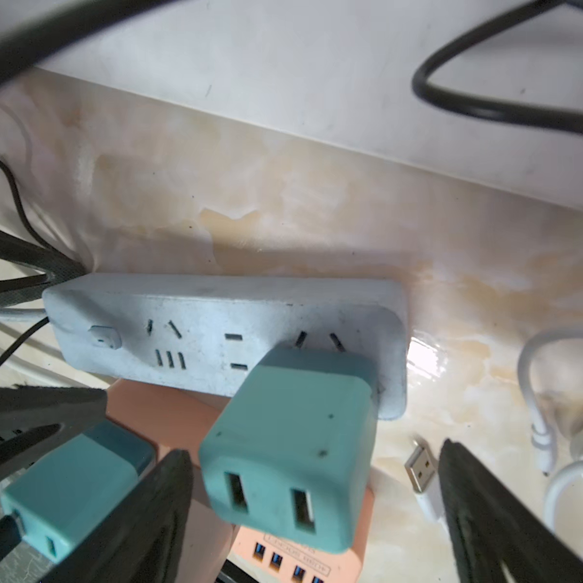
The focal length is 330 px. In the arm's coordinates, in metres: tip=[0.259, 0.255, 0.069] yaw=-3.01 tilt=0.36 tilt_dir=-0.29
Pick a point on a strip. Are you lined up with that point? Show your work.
Strip: pixel (211, 313)
Where the gripper would land: (316, 469)
Error right in the picture ≈ -0.054 m
Error up in the picture ≈ 0.027 m
Picture right, in the arm's axes = (cos(yaw), sin(yaw)) = (cos(-3.01), sin(-3.01)) = (-0.991, -0.131)
Picture up, in the arm's axes = (-sin(yaw), cos(yaw)) = (0.131, -0.991)
Move = error right × picture right + error up × picture up = -0.054 × (-0.991, -0.131) + 0.027 × (0.131, -0.991) = (0.057, -0.020) m
New position = tip + move = (0.259, 0.255) + (0.057, -0.020) = (0.316, 0.235) m
Length of the move = √(0.057² + (-0.020)²) = 0.060 m
Lined up (within 0.02 m)? 0.060 ≥ 0.02, so no
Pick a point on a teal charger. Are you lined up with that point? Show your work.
Teal charger: pixel (286, 428)
Where the gripper would land: (316, 469)
Error right in the picture ≈ -0.006 m
Error up in the picture ≈ 0.018 m
Picture right, in the arm's axes = (cos(yaw), sin(yaw)) = (cos(-3.01), sin(-3.01)) = (-0.991, -0.131)
Picture up, in the arm's axes = (-sin(yaw), cos(yaw)) = (0.131, -0.991)
Move = error right × picture right + error up × picture up = -0.006 × (-0.991, -0.131) + 0.018 × (0.131, -0.991) = (0.008, -0.017) m
New position = tip + move = (0.259, 0.255) + (0.008, -0.017) = (0.267, 0.238) m
Length of the move = √(0.008² + (-0.017)²) = 0.019 m
Lined up (within 0.02 m)? 0.019 < 0.02, so yes
